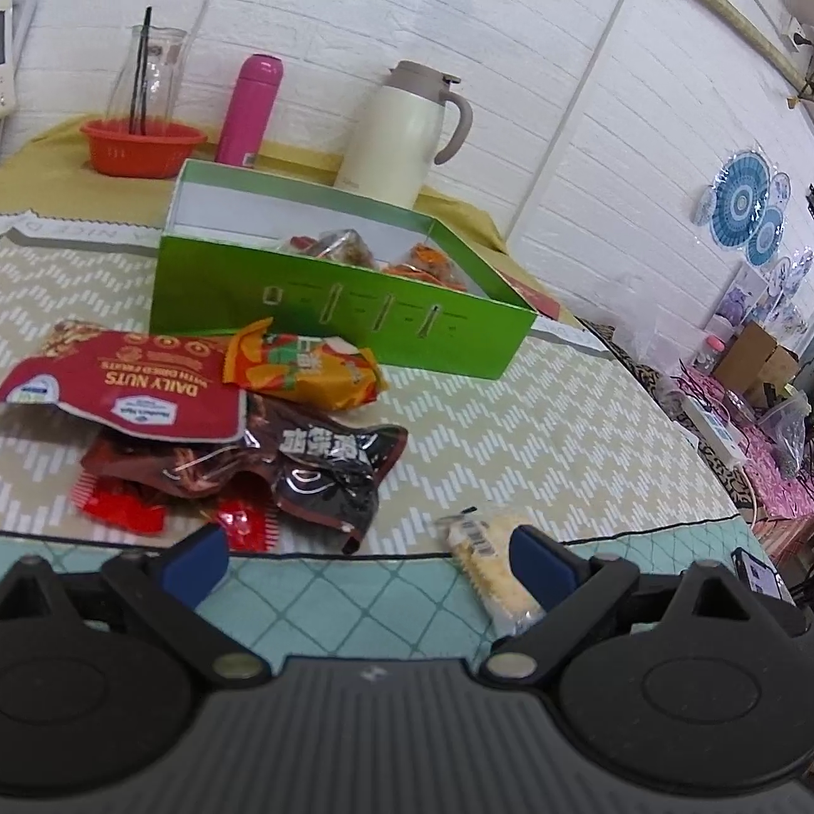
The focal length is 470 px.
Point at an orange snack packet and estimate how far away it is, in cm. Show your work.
Position in the image: (329, 374)
Opposite edges: (228, 346), (386, 388)
Apparent size = sqrt((386 - 228)^2 + (388 - 346)^2) = 163 px
Real size ≈ 9.4 cm
Depth = focal length * real size / apparent size = 470 * 9.4 / 163 = 27.1 cm
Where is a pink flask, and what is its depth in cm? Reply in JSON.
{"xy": [260, 77], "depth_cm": 50.7}
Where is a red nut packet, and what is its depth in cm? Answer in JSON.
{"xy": [159, 388], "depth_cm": 20.4}
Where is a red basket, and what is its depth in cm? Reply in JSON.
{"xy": [120, 154], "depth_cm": 45.3}
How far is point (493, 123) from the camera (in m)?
0.710
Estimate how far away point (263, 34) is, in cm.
52.1
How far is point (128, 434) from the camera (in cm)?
17.5
